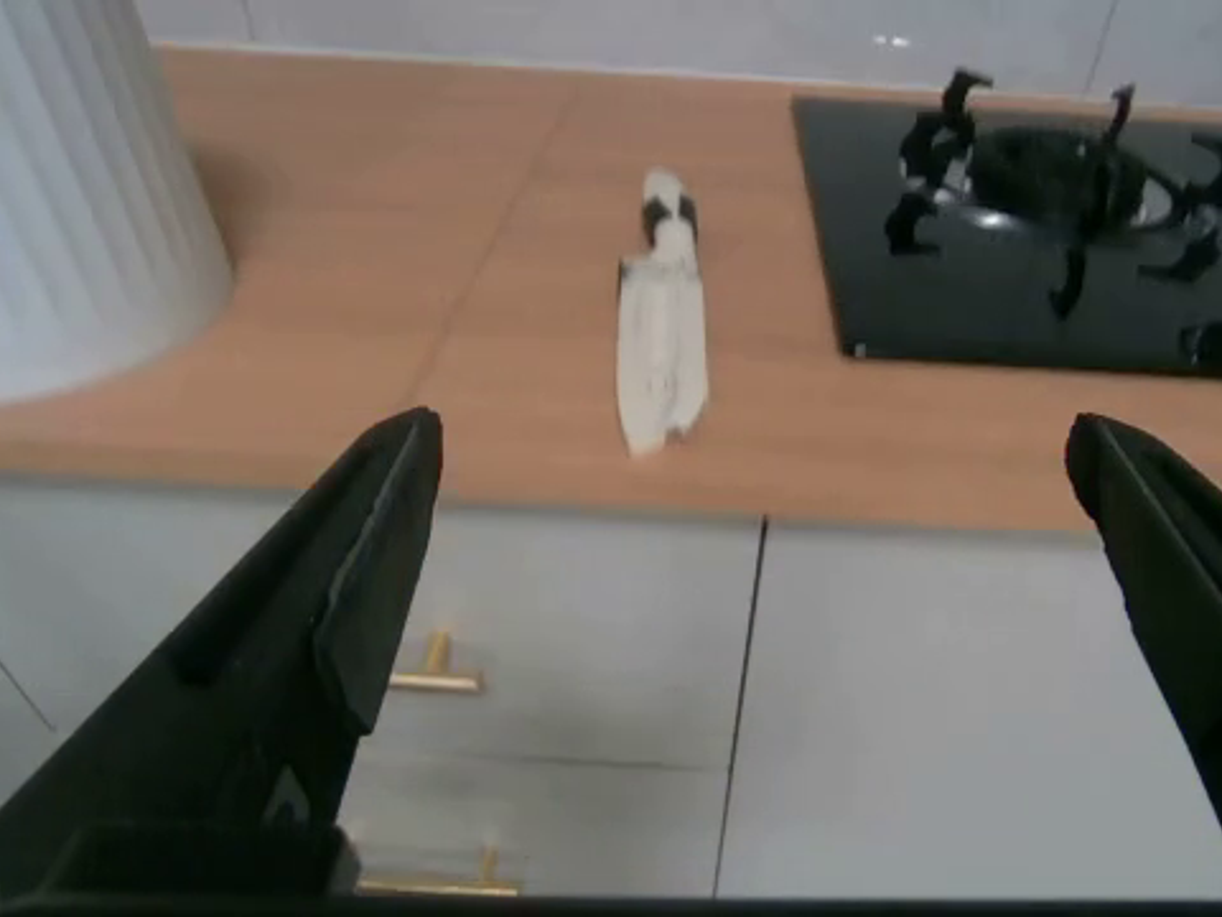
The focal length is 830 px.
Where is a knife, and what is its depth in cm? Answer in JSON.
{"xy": [663, 306], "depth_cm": 36.9}
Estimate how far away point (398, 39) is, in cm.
77.5
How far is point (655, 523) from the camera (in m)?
0.380
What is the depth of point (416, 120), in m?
0.576
